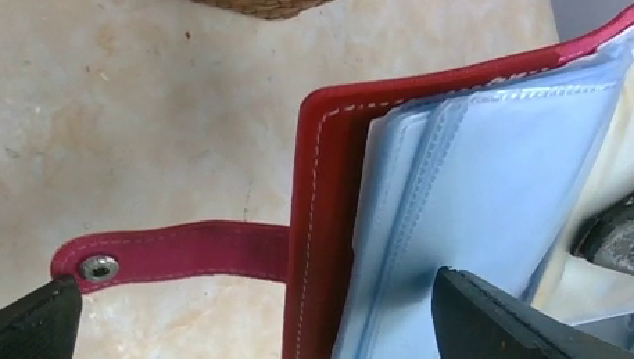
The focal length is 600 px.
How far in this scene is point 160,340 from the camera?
291 millimetres

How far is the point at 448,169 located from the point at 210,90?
22.1cm

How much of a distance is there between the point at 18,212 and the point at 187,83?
0.112m

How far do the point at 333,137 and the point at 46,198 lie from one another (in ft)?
0.606

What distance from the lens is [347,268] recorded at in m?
0.140

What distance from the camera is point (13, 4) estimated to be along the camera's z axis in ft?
0.819

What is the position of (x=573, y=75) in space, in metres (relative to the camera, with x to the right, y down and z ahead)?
(0.054, -0.022, 0.132)

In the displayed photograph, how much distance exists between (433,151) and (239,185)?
22.6 cm

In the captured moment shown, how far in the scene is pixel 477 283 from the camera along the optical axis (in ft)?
0.431

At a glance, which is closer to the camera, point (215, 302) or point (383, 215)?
point (383, 215)

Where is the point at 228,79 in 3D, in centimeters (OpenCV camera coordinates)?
(-5.0, -5.5, 33.4)

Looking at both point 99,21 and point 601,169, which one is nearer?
point 601,169

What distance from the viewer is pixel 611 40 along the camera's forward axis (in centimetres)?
14.4

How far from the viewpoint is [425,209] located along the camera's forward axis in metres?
0.130

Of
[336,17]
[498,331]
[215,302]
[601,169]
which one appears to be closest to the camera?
[498,331]

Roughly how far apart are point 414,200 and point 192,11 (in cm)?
23.2

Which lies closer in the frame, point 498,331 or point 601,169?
point 498,331

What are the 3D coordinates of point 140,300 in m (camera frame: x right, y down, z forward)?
(-0.086, 0.059, 0.285)

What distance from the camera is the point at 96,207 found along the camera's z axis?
27.1 cm

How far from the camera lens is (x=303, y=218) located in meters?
0.128

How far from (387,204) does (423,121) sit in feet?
0.063

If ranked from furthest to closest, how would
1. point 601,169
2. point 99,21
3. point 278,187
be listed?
point 278,187
point 99,21
point 601,169

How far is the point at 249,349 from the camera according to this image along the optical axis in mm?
332
